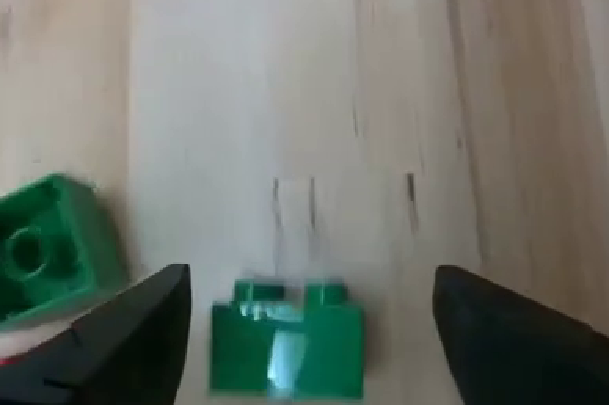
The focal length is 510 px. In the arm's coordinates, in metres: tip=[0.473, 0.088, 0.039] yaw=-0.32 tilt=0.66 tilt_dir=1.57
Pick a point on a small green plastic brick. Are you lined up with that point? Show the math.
Small green plastic brick: at (286, 347)
Going straight down, the gripper lands at: (332, 297)
Offset right in the picture ≈ -0.008 m
Offset up in the picture ≈ -0.012 m
Picture right, in the arm's axes = (cos(yaw), sin(yaw)) = (cos(-0.32), sin(-0.32)) = (0.949, -0.315)
Picture up, in the arm's axes = (-sin(yaw), cos(yaw)) = (0.315, 0.949)
Move = offset right × picture right + offset up × picture up = -0.008 × (0.949, -0.315) + (-0.012) × (0.315, 0.949) = (-0.011, -0.009) m
New position = tip + move = (0.473, 0.088) + (-0.011, -0.009) = (0.462, 0.079) m
Distance to move = √((-0.011)² + (-0.009)²) = 0.014 m
Lined up (within 0.02 m)? 0.014 < 0.02, so yes
